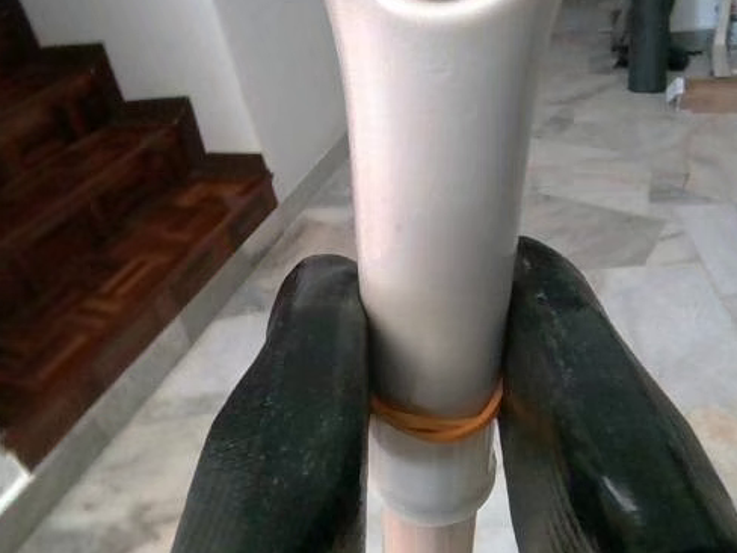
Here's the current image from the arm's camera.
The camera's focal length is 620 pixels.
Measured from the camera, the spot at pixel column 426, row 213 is 7.2 centimeters away.
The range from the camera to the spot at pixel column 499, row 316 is 8.1 centimeters.
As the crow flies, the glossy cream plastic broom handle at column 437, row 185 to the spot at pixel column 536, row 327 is 2.4 centimeters.
